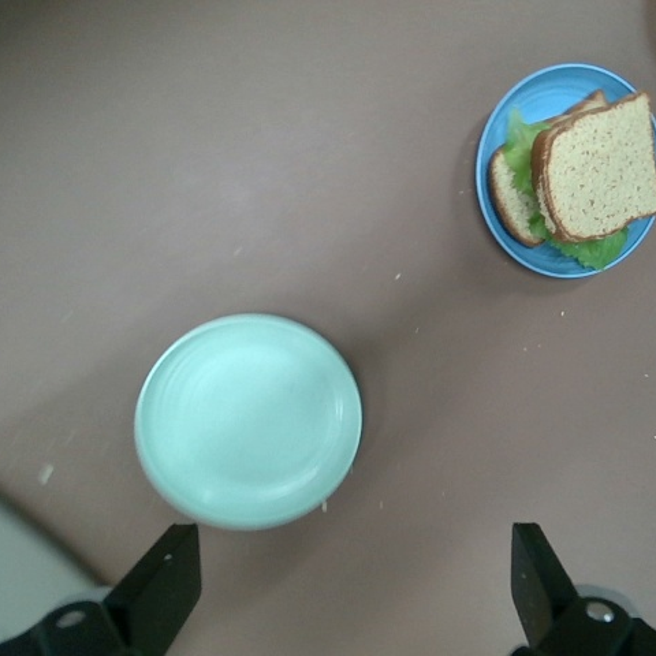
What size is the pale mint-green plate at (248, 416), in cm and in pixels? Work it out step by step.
True size ≈ 19.9 cm
Edges: (135, 421), (361, 421)
Apparent size = 361 − 135 = 226 px
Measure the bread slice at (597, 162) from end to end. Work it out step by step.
True size ≈ 11.0 cm
Edges: (579, 113), (621, 229)
Apparent size = √((621 − 579)² + (229 − 113)²) = 123 px
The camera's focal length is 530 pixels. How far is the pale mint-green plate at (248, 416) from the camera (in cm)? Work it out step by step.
Depth = focal length × true size ÷ apparent size = 530 × 19.9 ÷ 226 = 46.7 cm
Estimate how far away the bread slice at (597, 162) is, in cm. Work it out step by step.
Depth = focal length × true size ÷ apparent size = 530 × 11.0 ÷ 123 = 47.4 cm
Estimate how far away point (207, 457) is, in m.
0.493
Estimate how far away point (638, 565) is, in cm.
62.1
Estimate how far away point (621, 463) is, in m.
0.595
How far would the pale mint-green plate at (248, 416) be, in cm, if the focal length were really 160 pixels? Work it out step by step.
Depth = focal length × true size ÷ apparent size = 160 × 19.9 ÷ 226 = 14.1 cm
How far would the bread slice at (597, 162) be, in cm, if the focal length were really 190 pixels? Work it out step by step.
Depth = focal length × true size ÷ apparent size = 190 × 11.0 ÷ 123 = 17.0 cm
